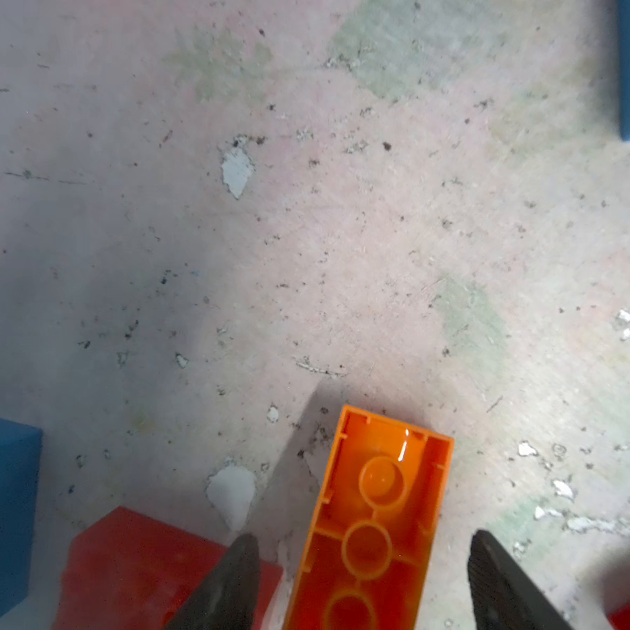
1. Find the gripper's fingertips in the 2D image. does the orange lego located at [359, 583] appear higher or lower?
In the 2D image, the orange lego located at [359, 583] appears lower than the gripper's fingertips.
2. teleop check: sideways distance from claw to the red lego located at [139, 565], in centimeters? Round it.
It's 7 cm left.
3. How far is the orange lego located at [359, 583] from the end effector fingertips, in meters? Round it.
The fingertips are 0.01 m from the orange lego located at [359, 583].
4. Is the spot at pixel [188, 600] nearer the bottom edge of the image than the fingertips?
Yes.
